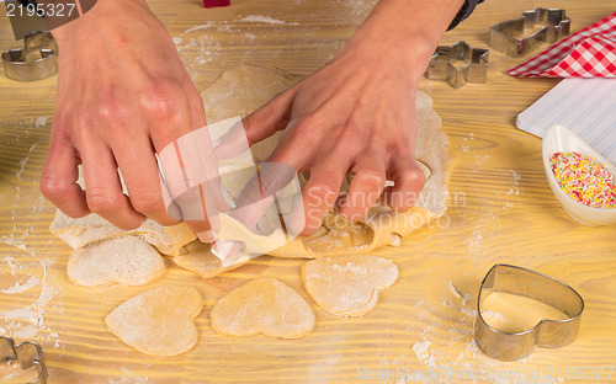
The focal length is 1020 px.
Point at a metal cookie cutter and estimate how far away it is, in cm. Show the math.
Location: (540, 330)
Edges: (476, 321), (583, 304)
Apparent size = sqrt((583 - 476)^2 + (321 - 304)^2) = 108 px
Real size: about 6.5 cm
Distance = focal length * real size / apparent size = 1020 * 6.5 / 108 = 61.4 cm
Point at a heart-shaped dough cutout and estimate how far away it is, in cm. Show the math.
Location: (263, 310)
Edges: (212, 310), (313, 313)
Apparent size = sqrt((313 - 212)^2 + (313 - 310)^2) = 101 px
Real size: about 6.3 cm
Distance = focal length * real size / apparent size = 1020 * 6.3 / 101 = 63.6 cm
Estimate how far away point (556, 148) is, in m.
0.729
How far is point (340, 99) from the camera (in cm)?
68.9
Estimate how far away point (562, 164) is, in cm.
70.6
